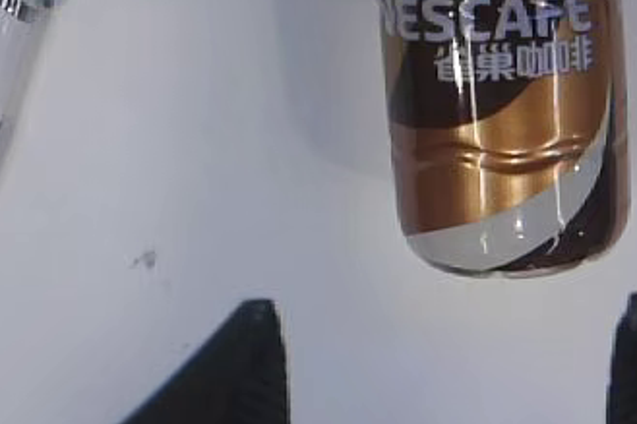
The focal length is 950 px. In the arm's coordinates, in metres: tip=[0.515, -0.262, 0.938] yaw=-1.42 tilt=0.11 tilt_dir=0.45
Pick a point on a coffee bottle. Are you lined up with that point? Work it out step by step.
Coffee bottle: pixel (498, 6)
Going straight down, the gripper lands at: (448, 108)
Offset right in the picture ~ 0.011 m
Offset up in the picture ~ 0.023 m
Picture right, in the arm's axes = (cos(yaw), sin(yaw)) = (cos(-1.42), sin(-1.42)) = (0.150, -0.989)
Picture up, in the arm's axes = (-sin(yaw), cos(yaw)) = (0.989, 0.150)
Move = offset right * picture right + offset up * picture up = 0.011 * (0.150, -0.989) + 0.023 * (0.989, 0.150) = (0.024, -0.007) m
Goal = tip + move = (0.515, -0.262) + (0.024, -0.007) = (0.539, -0.269) m
Distance to move = sqrt(0.024**2 + (-0.007)**2) = 0.025 m
Lined up (within 0.02 m)? 0.025 >= 0.02, so no
